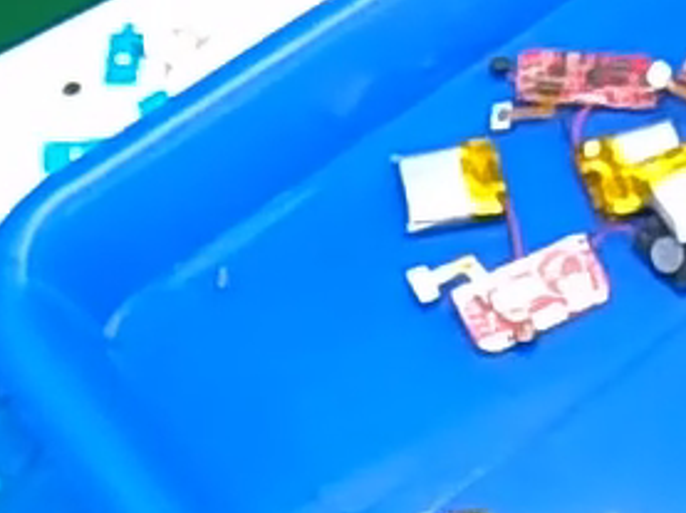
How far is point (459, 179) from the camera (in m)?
0.317
